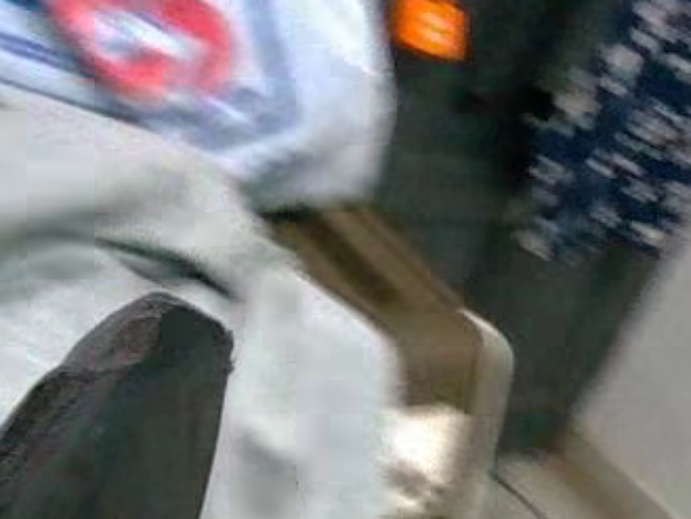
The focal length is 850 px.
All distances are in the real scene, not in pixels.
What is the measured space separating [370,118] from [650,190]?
29.23 inches

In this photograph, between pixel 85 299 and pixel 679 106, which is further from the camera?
pixel 679 106

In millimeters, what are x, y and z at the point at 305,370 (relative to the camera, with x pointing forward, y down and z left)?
(312, 41, 14)

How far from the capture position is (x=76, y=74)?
350 mm

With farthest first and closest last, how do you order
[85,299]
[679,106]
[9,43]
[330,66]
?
[679,106] → [330,66] → [9,43] → [85,299]

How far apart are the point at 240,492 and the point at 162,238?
0.290 ft

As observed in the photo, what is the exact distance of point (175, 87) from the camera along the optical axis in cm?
36.8

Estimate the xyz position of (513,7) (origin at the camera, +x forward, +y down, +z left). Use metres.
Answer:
(0.916, -0.267, -0.180)

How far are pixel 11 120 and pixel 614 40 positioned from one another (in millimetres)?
756

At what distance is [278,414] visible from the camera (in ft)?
0.963

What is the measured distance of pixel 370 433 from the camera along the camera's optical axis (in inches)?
13.32

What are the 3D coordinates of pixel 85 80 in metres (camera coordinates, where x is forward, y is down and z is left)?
(0.351, -0.069, 0.100)

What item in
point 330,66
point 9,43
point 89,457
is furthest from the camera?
point 330,66

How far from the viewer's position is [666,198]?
1.134m

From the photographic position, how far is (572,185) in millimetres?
957

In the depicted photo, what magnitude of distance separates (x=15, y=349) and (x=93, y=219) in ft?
0.167

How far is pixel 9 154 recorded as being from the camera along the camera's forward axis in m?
0.281

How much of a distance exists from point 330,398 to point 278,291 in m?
0.045

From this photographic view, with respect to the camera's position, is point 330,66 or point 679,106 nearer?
point 330,66

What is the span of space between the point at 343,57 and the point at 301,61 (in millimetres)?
28

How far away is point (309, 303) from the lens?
0.330m

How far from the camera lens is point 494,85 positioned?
953 millimetres

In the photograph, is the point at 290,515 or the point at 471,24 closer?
the point at 290,515
